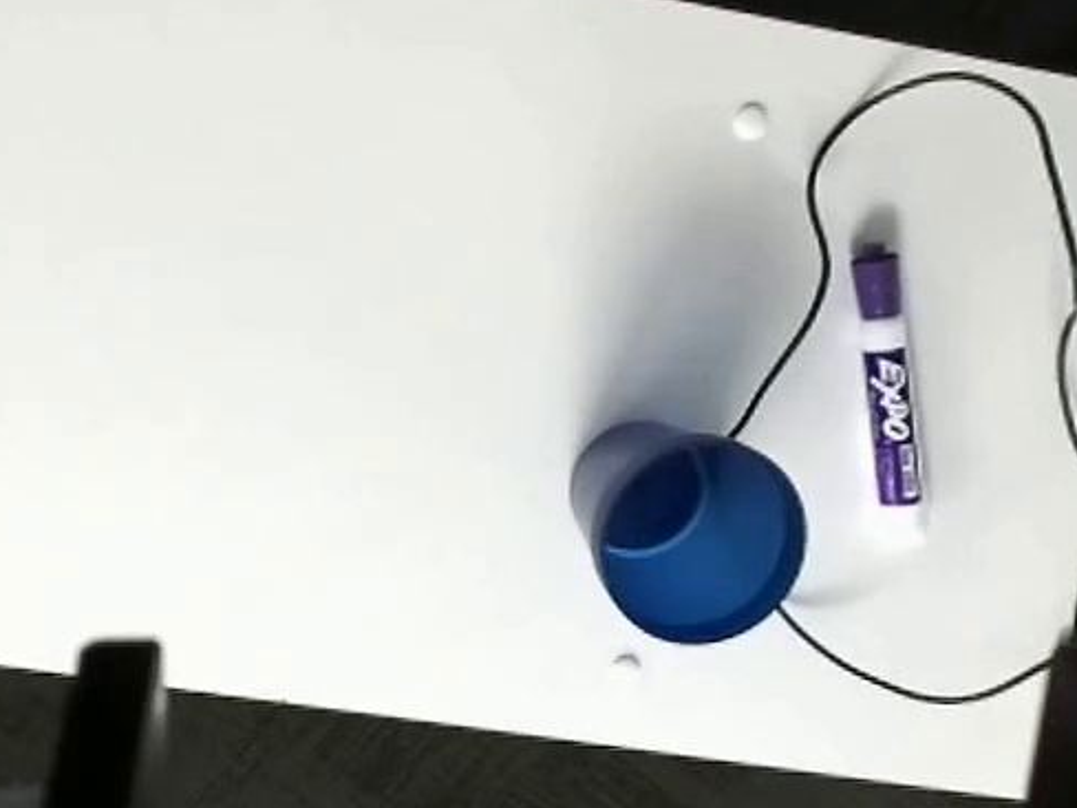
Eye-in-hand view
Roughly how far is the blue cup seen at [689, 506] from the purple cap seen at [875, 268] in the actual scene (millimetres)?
About 134 mm
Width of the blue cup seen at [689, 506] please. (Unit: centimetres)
About 8.1 cm
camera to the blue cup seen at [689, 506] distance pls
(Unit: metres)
About 0.580 m
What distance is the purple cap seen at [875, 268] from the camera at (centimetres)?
About 62.9 cm
